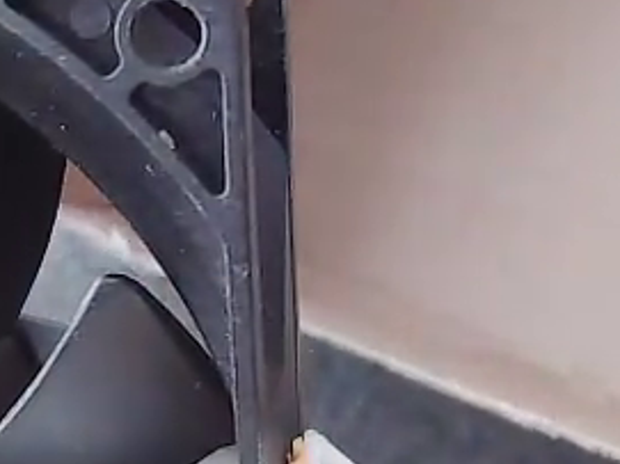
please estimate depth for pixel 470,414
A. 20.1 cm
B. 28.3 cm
B. 28.3 cm
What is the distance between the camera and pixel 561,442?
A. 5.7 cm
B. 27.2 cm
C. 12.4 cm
B. 27.2 cm
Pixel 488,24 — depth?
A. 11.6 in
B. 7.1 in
A. 11.6 in
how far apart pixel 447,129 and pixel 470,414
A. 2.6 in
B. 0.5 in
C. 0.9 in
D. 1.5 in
A. 2.6 in
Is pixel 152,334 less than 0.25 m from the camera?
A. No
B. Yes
B. Yes
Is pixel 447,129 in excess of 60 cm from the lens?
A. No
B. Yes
A. No
